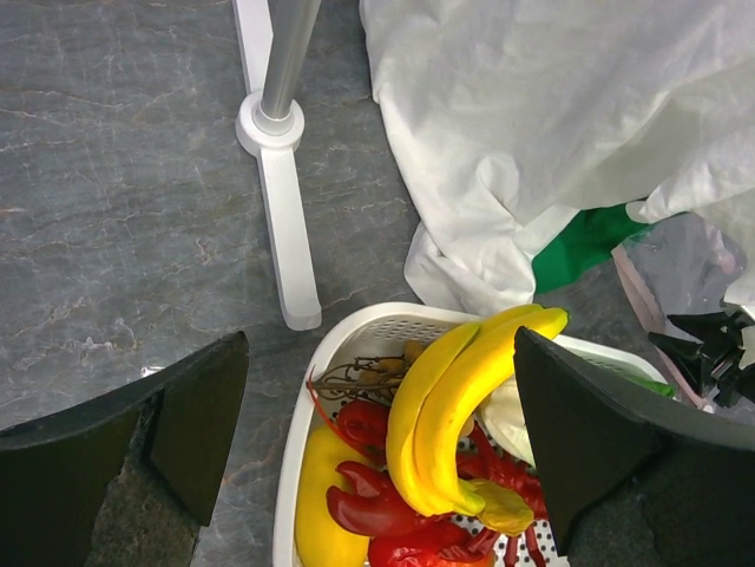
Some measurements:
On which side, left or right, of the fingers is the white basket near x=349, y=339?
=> left
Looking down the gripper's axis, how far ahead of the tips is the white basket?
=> roughly 0.106 m
